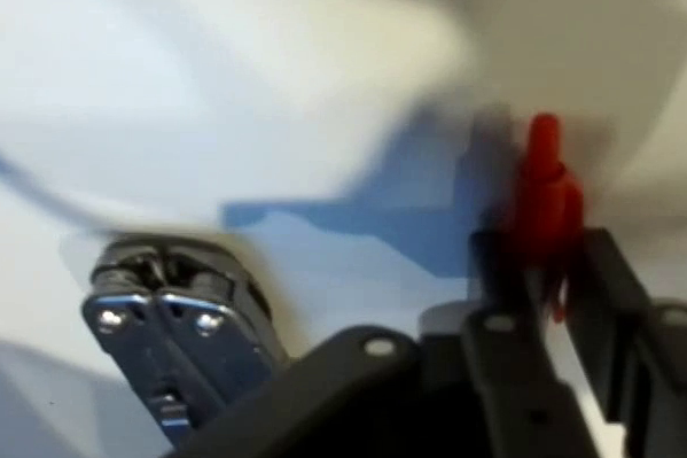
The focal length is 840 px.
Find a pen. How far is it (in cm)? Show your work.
Pixel: (548, 211)
Opposite edges: (508, 208), (582, 225)
Span in the image = sqrt((582 - 508)^2 + (225 - 208)^2) = 76 px
Real span ≈ 1.4 cm
Distance = focal length * real span / span in the image = 840 * 1.4 / 76 = 15.5 cm
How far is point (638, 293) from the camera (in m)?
0.139
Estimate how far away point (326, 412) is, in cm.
10.5
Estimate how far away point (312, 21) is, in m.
0.139
